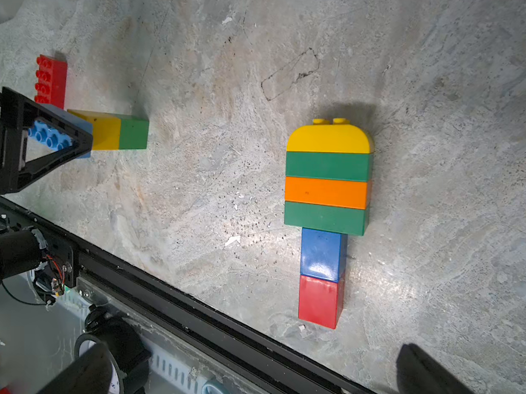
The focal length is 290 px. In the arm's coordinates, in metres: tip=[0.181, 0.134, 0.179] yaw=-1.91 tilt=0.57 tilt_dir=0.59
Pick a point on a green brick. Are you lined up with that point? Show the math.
Green brick: at (326, 218)
Spot straight below the gripper: (338, 244)
Gap right in the picture ≈ -0.010 m
Gap up in the picture ≈ 0.019 m
Picture right, in the arm's axes = (cos(yaw), sin(yaw)) = (cos(-1.91), sin(-1.91)) = (-0.333, -0.943)
Picture up, in the arm's axes = (-sin(yaw), cos(yaw)) = (0.943, -0.333)
Move = gap right × picture right + gap up × picture up = -0.010 × (-0.333, -0.943) + 0.019 × (0.943, -0.333) = (0.021, 0.003) m
Goal = tip + move = (0.181, 0.134) + (0.021, 0.003) = (0.202, 0.137) m
Distance to move = √(0.021² + 0.003²) = 0.021 m
Lined up (within 0.02 m)? 0.021 ≥ 0.02, so no
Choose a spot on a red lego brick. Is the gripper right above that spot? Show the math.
Red lego brick: at (320, 294)
Spot straight below the gripper: (338, 244)
Gap right in the picture ≈ -0.013 m
Gap up in the picture ≈ -0.042 m
Picture right, in the arm's axes = (cos(yaw), sin(yaw)) = (cos(-1.91), sin(-1.91)) = (-0.333, -0.943)
Picture up, in the arm's axes = (-sin(yaw), cos(yaw)) = (0.943, -0.333)
Move = gap right × picture right + gap up × picture up = -0.013 × (-0.333, -0.943) + (-0.042) × (0.943, -0.333) = (-0.035, 0.026) m
Goal = tip + move = (0.181, 0.134) + (-0.035, 0.026) = (0.146, 0.160) m
Distance to move = √((-0.035)² + 0.026²) = 0.044 m
Lined up (within 0.02 m)? 0.044 ≥ 0.02, so no
